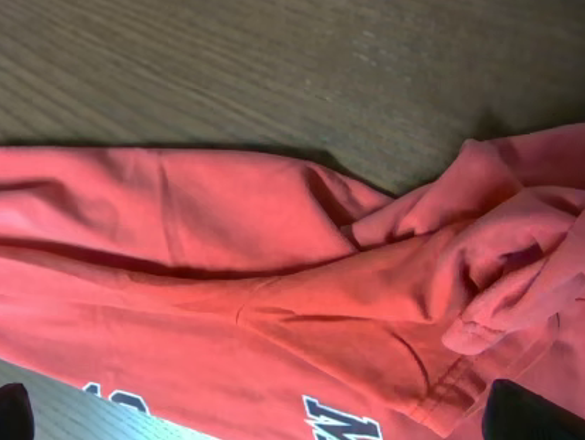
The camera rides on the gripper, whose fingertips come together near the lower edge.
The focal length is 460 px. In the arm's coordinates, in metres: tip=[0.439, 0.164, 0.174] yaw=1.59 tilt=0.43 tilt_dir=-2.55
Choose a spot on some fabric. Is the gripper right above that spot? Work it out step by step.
Fabric: pixel (301, 311)
Spot straight below the gripper: (324, 301)
Gap right in the image ≈ -0.013 m
Gap up in the image ≈ -0.008 m
Image right, in the arm's axes = (cos(yaw), sin(yaw)) = (cos(1.59), sin(1.59)) = (-0.019, 1.000)
Image up, in the arm's axes = (-sin(yaw), cos(yaw)) = (-1.000, -0.019)
Move = gap right * image right + gap up * image up = -0.013 * (-0.019, 1.000) + (-0.008) * (-1.000, -0.019) = (0.008, -0.013) m
New position = tip + move = (0.439, 0.164) + (0.008, -0.013) = (0.447, 0.151) m
Distance to move = sqrt(0.008^2 + (-0.013)^2) = 0.015 m
Lined up (within 0.02 m)? 0.015 < 0.02, so yes
